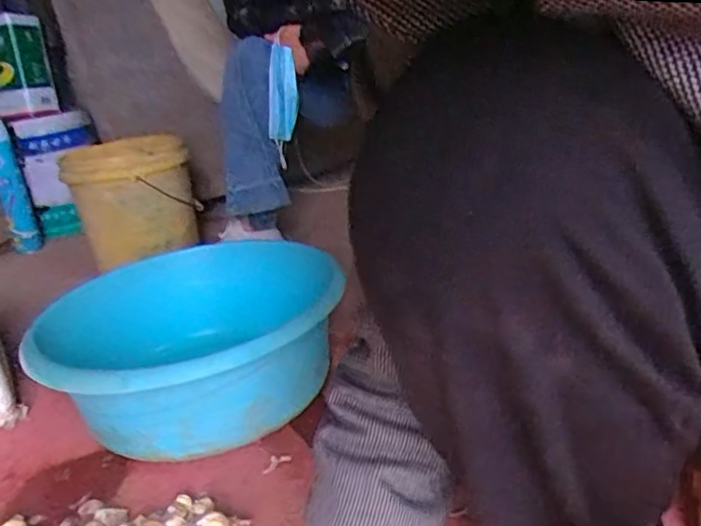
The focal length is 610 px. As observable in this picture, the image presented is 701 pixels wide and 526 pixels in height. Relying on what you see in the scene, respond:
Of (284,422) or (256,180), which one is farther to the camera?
(256,180)

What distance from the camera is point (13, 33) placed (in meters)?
1.688

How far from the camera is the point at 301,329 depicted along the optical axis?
72.9 centimetres

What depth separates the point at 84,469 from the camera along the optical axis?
757mm

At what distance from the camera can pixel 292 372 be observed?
0.751 m

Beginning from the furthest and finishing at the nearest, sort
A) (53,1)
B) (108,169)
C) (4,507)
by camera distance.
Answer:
(53,1) → (108,169) → (4,507)

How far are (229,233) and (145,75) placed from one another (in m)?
0.583

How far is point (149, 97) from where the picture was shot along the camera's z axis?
5.235ft

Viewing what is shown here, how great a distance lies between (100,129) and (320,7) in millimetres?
886

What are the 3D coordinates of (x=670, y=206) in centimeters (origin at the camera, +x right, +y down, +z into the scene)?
(8.7, -1.5, 16.3)

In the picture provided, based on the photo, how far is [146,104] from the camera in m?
1.599

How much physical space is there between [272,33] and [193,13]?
0.650 metres

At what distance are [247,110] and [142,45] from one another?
565mm

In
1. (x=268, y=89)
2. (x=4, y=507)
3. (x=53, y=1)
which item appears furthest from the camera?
(x=53, y=1)

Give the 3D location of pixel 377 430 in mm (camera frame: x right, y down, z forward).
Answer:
(16, 96, 351)

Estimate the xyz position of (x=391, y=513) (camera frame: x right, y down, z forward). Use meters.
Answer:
(0.023, 0.138, 0.338)

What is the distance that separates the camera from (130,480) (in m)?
0.721

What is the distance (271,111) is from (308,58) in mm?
120

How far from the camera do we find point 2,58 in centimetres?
166.5

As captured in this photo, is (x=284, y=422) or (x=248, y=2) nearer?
(x=284, y=422)

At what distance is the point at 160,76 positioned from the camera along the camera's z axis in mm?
1612

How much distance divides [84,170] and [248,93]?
0.383 meters

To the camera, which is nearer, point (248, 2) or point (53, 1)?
point (248, 2)
